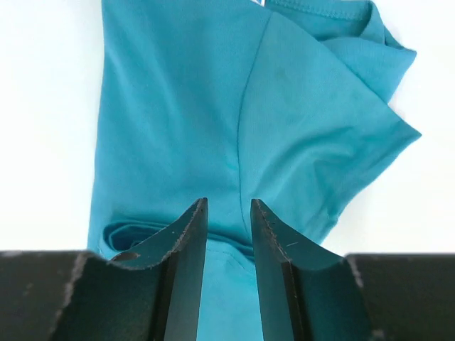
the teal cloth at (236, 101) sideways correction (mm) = 5 to the right
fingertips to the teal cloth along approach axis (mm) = 85
